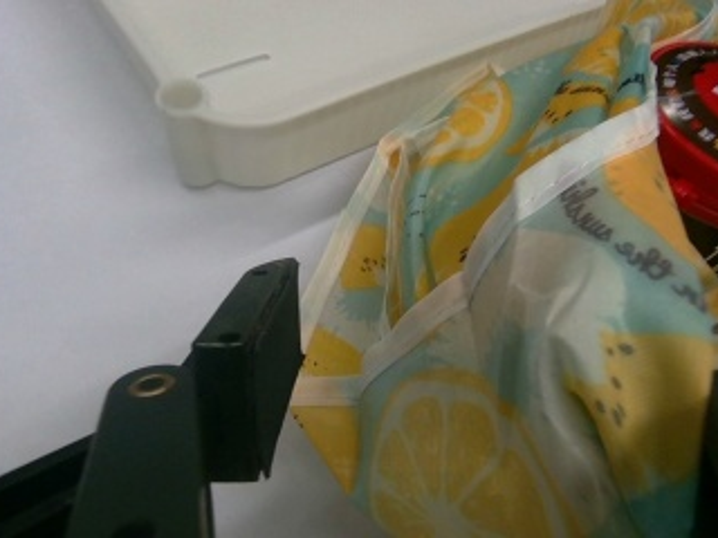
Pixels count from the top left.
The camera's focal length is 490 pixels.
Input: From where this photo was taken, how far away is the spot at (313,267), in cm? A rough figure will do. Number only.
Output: 17
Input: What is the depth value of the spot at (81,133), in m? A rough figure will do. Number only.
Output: 0.19
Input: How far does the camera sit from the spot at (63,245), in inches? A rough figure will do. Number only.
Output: 6
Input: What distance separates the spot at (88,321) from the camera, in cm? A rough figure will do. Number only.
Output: 15
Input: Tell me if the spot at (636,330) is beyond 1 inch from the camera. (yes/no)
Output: Yes.
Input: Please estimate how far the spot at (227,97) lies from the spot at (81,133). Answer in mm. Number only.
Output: 58
